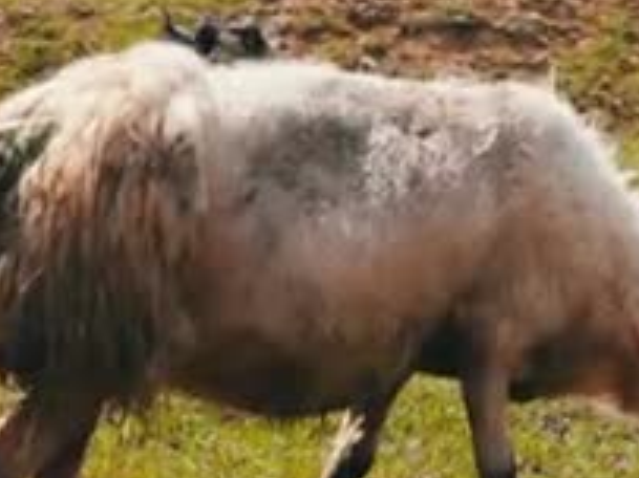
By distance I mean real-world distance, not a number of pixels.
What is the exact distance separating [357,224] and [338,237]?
0.28 feet

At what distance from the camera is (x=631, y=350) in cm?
812

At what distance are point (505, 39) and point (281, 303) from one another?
13.9m

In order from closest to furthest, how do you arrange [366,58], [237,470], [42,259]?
[42,259]
[237,470]
[366,58]

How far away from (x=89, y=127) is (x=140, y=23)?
1389 centimetres

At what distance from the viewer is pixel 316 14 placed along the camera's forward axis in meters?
21.1

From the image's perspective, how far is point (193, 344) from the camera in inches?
287

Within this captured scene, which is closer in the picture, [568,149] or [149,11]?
[568,149]

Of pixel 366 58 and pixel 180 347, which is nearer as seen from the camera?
pixel 180 347

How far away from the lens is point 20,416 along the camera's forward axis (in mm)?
7340

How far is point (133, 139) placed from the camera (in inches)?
277

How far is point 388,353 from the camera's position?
757cm

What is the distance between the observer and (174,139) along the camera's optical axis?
280 inches

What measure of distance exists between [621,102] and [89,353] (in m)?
13.4

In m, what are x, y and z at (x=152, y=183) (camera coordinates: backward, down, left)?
(-7.03, -0.18, 0.54)

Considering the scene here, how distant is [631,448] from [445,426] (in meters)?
0.92

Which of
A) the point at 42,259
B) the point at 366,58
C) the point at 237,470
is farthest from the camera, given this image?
the point at 366,58

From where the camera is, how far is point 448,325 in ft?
25.3

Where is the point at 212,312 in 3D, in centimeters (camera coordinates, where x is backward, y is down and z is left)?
(-727, 25, 36)

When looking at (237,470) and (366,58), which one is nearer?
(237,470)

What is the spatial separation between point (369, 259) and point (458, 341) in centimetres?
59

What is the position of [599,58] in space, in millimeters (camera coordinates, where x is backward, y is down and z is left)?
(-20651, -1706, -2646)

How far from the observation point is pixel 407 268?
7.45 m
